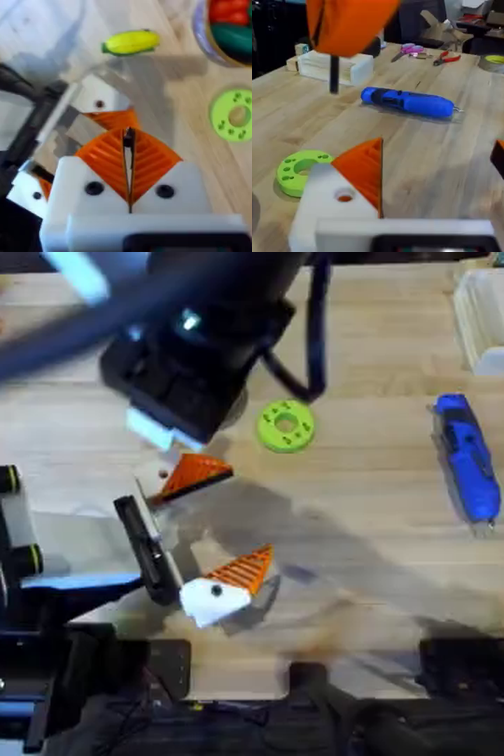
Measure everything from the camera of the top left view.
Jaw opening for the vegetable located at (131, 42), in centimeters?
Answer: I'd say 3.5 centimeters.
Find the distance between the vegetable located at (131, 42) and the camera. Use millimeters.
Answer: 389 millimeters or so.
